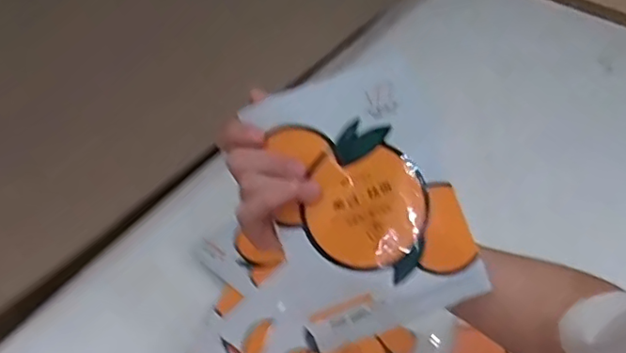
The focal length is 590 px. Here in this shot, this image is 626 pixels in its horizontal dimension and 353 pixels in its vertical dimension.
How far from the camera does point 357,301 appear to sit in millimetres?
404

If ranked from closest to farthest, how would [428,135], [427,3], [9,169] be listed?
[9,169], [427,3], [428,135]

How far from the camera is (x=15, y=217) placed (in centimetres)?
59.1

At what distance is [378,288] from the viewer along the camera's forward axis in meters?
0.406

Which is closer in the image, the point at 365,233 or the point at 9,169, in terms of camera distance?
the point at 365,233

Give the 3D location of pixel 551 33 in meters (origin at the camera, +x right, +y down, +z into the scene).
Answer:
(0.500, -0.300, 1.243)

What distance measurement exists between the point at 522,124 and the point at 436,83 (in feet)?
0.776

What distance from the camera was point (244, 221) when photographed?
0.402 metres

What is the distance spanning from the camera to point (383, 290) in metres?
0.405

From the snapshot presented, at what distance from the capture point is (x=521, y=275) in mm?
443

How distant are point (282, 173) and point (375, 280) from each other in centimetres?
9.8

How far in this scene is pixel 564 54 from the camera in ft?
4.117

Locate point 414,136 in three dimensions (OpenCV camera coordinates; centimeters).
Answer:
(28.1, -11.2, 164.8)

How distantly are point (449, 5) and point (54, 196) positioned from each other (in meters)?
1.048

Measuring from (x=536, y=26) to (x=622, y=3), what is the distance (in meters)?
0.313

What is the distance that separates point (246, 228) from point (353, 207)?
0.075 metres

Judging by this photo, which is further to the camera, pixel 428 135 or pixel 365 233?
pixel 428 135

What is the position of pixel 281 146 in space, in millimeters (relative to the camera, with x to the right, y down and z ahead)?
(-22, -21, 411)

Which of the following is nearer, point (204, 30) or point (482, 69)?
point (204, 30)

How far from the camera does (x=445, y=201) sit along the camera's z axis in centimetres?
41.4

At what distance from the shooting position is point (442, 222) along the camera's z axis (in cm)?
41.2

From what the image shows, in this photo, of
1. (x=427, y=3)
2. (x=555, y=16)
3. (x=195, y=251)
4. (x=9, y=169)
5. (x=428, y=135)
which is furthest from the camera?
(x=428, y=135)

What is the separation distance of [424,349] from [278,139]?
1.207 feet
